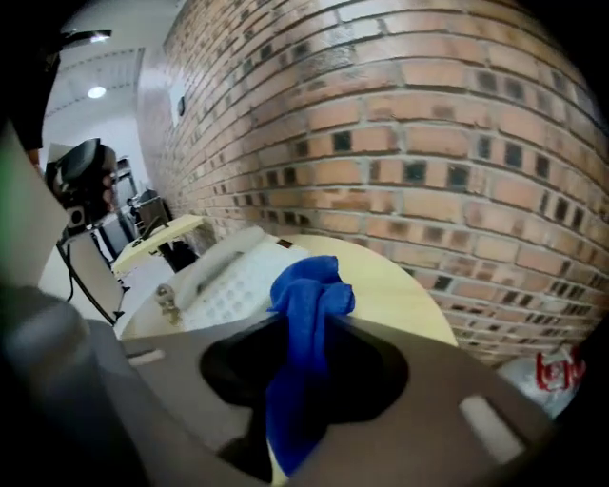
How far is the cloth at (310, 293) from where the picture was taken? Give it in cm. 10.2
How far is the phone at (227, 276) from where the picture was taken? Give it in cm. 20.9
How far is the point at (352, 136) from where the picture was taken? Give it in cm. 23.6
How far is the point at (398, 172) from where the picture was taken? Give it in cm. 22.7
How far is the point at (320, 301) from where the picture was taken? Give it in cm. 10.1
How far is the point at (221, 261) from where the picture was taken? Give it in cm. 21.9
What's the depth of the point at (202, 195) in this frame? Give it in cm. 74.5
